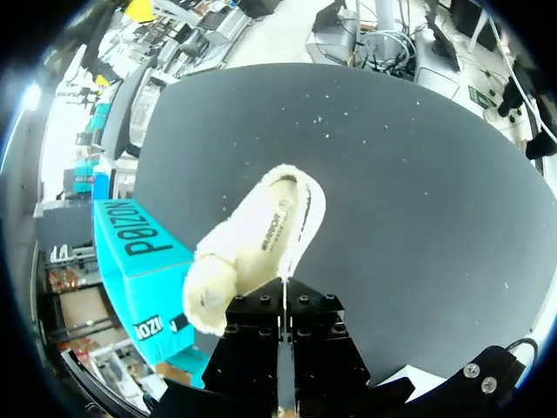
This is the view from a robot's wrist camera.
What's farther from the viewpoint: the spot at x=426, y=180 or the spot at x=173, y=193?
Answer:
The spot at x=173, y=193.
the depth at the spot at x=207, y=88?
Answer:
Approx. 0.303 meters.
i need the depth for the spot at x=375, y=278
Answer:
Approx. 0.195 meters.
For the log: distance between the spot at x=207, y=88 and the spot at x=173, y=193?
Answer:
Approx. 0.242 meters.
Quick one: the spot at x=385, y=238 or the spot at x=192, y=214, which is farther out from the camera?
Answer:
The spot at x=192, y=214.
What's the distance from my viewpoint to the spot at x=355, y=341?
Answer:
Approx. 0.204 meters.
Tell me the distance between the spot at x=192, y=214 and the spot at x=375, y=278.
Answer:
Approx. 0.318 meters.
